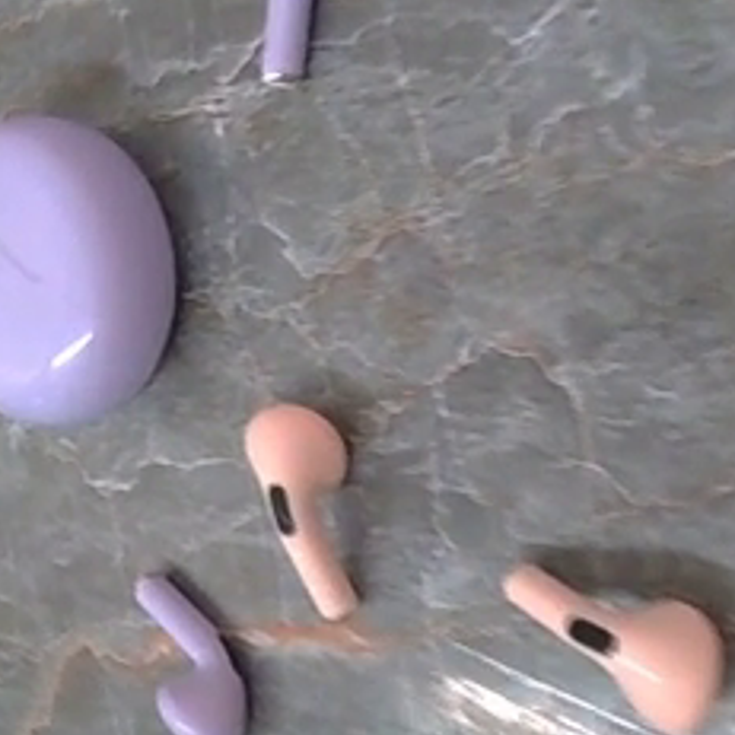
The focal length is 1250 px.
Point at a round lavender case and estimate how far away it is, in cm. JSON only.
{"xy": [46, 243], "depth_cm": 18.9}
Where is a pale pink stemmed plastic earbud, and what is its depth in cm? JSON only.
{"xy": [294, 443], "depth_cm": 18.1}
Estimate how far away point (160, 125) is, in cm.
19.9
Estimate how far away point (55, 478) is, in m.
0.23
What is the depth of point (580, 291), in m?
0.16
